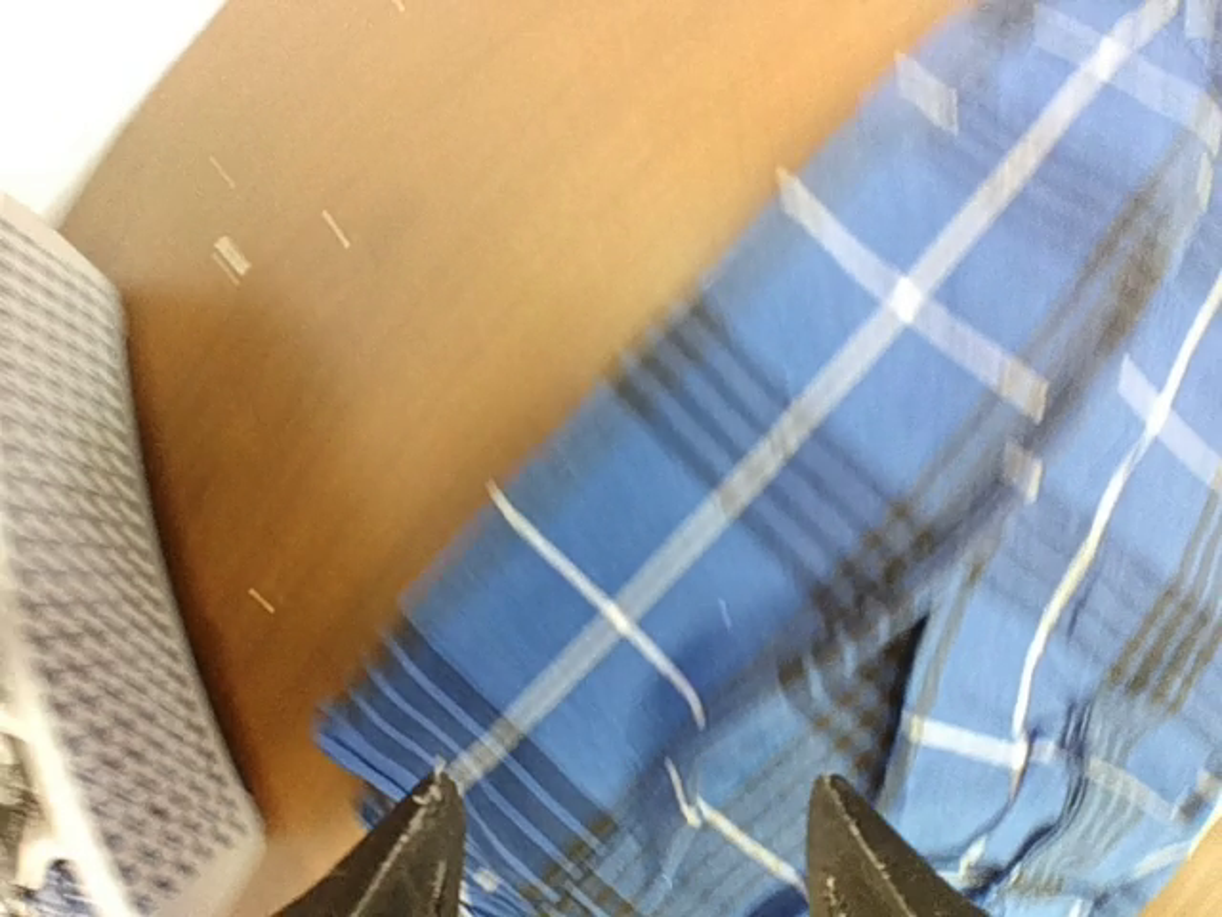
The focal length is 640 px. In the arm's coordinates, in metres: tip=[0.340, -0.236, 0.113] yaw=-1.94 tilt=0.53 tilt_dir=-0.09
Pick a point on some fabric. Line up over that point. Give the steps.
Fabric: at (875, 526)
Spot straight below the gripper: (682, 685)
Offset right in the picture ≈ 0.055 m
Offset up in the picture ≈ 0.046 m
Picture right, in the arm's axes = (cos(yaw), sin(yaw)) = (cos(-1.94), sin(-1.94)) = (-0.361, -0.933)
Picture up, in the arm's axes = (-sin(yaw), cos(yaw)) = (0.933, -0.361)
Move = offset right × picture right + offset up × picture up = 0.055 × (-0.361, -0.933) + 0.046 × (0.933, -0.361) = (0.023, -0.068) m
Target = tip + move = (0.340, -0.236) + (0.023, -0.068) = (0.363, -0.304) m
Length of the move = √(0.023² + (-0.068)²) = 0.072 m
Lined up to begin with (within 0.02 m)? 0.072 ≥ 0.02, so no
